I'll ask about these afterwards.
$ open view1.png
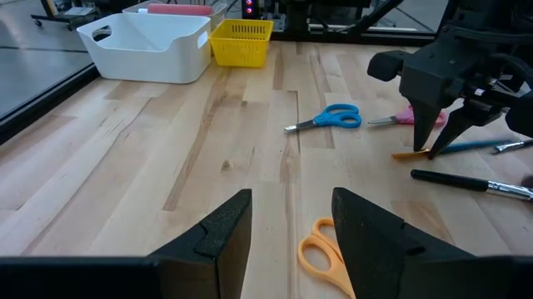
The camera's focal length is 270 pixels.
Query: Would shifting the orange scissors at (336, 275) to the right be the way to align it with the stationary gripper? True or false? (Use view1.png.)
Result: False.
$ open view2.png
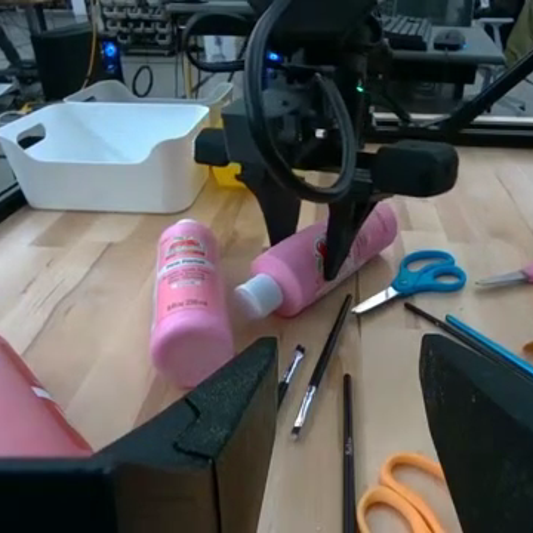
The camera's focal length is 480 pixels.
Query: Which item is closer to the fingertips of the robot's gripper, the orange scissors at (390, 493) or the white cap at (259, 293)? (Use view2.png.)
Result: orange scissors
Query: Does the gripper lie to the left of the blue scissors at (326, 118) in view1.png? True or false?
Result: True.
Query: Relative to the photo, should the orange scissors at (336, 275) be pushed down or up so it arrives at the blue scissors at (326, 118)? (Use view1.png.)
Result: up
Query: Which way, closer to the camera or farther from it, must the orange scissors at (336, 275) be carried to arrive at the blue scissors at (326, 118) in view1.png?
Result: farther
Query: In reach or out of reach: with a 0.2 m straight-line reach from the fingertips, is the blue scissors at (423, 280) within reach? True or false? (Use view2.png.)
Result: False.
